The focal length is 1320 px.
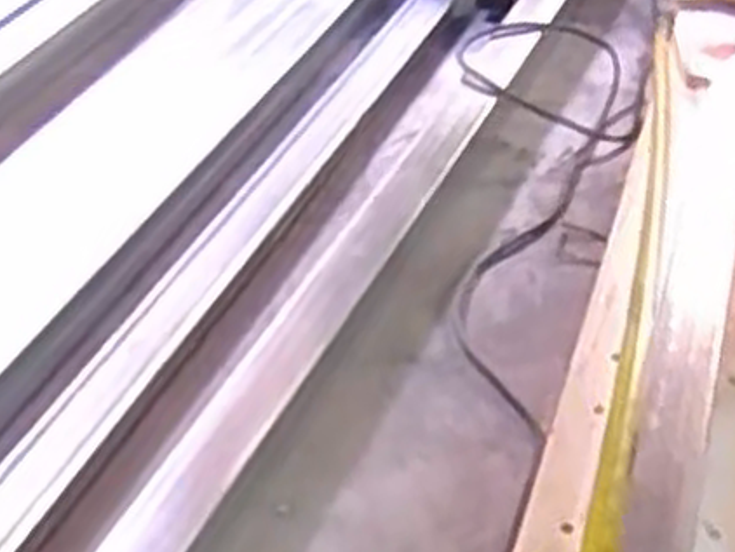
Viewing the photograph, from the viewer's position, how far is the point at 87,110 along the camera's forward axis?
1227 mm

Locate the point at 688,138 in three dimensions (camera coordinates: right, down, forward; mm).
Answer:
(305, -131, 1254)

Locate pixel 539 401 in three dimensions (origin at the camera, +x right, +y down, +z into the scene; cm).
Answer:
(12.8, 9.4, 98.9)

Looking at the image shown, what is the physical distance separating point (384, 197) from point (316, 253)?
0.08 meters

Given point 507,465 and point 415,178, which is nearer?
point 507,465

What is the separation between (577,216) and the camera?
3.967 ft

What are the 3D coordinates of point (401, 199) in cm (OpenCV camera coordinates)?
(2.9, -6.5, 111.8)

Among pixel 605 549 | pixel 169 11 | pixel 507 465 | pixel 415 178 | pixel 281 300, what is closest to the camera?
pixel 605 549

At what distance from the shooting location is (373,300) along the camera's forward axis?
111.7 cm

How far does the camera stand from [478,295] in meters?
1.11

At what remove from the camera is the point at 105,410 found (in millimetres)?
926

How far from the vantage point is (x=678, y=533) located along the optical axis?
0.81 m

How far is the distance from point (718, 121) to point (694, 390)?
17.55 inches

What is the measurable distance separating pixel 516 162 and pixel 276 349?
42.4cm

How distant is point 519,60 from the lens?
1366 millimetres

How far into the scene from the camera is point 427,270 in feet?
3.77

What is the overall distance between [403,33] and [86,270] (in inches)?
21.72

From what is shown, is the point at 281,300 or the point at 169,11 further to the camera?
the point at 169,11

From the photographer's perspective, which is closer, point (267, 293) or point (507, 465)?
point (507, 465)

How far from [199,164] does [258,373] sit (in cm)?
29.4

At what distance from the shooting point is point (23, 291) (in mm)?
984

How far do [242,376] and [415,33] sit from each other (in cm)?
62.2

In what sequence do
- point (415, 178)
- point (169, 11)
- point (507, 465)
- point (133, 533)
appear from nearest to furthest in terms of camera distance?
point (133, 533)
point (507, 465)
point (415, 178)
point (169, 11)
